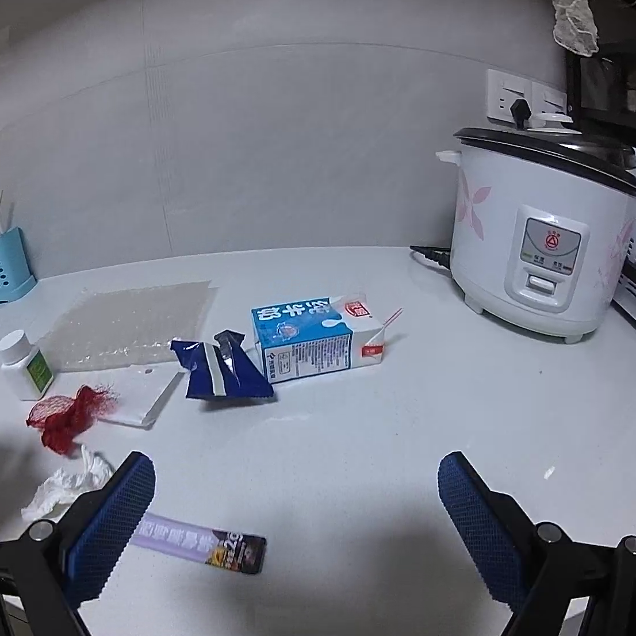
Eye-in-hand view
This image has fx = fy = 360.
Question: Please, the length of the blue-and-white milk carton? Answer in a sentence.
Answer: The object referred to as the blue-and-white milk carton is roughly 11.3 centimeters long.

